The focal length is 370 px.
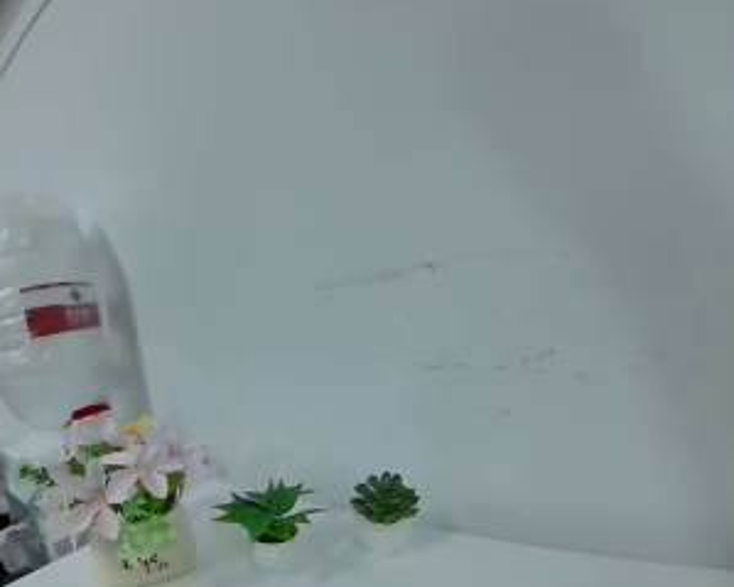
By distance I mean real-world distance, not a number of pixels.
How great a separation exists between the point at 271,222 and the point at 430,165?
230 mm

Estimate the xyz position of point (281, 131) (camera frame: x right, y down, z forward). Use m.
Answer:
(-0.110, -0.240, 0.551)

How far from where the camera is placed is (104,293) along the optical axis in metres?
0.68

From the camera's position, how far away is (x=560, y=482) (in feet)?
1.33

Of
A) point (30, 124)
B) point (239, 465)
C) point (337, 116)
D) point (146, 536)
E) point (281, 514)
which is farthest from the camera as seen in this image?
point (30, 124)

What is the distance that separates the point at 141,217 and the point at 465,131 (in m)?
0.58

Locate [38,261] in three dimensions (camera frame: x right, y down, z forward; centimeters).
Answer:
(-60.1, -11.0, 54.6)

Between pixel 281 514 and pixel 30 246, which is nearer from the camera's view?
pixel 281 514

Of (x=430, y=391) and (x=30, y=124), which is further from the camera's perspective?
(x=30, y=124)

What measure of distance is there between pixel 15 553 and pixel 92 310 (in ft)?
2.23

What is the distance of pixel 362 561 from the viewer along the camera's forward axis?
0.34 m

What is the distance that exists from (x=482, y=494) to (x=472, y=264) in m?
0.27

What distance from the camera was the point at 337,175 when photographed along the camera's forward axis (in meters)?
0.52

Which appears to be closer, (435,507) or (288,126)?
(435,507)

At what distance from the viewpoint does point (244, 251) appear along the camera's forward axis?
0.57 metres

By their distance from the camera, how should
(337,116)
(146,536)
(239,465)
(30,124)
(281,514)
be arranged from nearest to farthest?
(146,536) → (281,514) → (337,116) → (239,465) → (30,124)

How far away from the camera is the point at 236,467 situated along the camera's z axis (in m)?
0.57

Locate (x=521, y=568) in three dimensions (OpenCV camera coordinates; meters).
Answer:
(0.183, 0.258, 0.329)

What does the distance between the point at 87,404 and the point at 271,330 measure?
44.4 cm

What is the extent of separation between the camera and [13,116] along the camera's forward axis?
3.035 ft

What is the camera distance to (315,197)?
1.749ft

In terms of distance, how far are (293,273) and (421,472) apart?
1.060 feet

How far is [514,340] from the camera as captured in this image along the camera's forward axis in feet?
1.45
